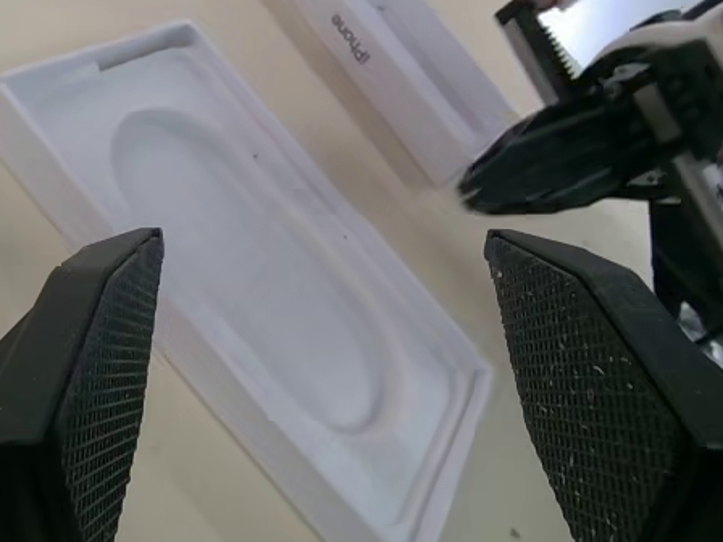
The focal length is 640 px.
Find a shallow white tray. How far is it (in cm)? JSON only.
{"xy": [294, 321], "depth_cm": 21.8}
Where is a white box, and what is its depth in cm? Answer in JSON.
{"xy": [370, 36], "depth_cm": 33.8}
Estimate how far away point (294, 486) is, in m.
0.179
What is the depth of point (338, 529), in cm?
17.8
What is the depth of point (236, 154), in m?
0.242
